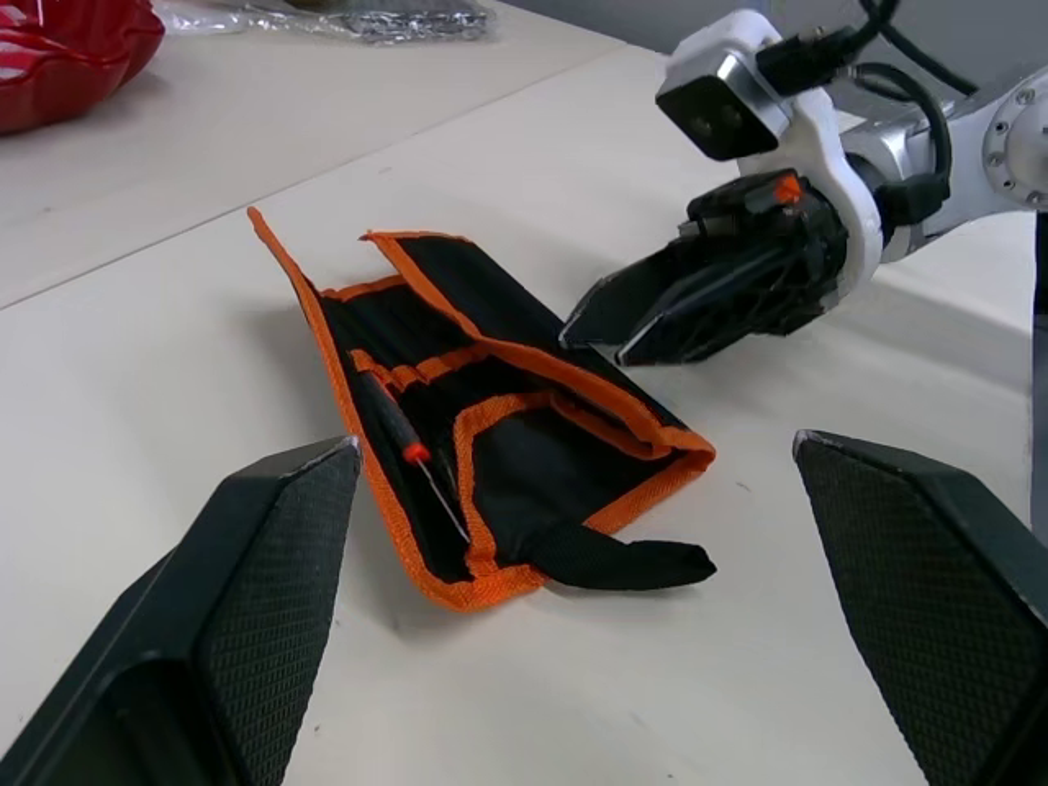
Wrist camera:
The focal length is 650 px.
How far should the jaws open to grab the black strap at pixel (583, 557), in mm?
15 millimetres

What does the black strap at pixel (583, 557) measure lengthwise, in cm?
5.8 centimetres

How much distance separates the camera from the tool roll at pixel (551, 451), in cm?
23.9 centimetres

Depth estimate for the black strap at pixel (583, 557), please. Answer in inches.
8.1 inches

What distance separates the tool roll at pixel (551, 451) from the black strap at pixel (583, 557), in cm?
4.6 centimetres

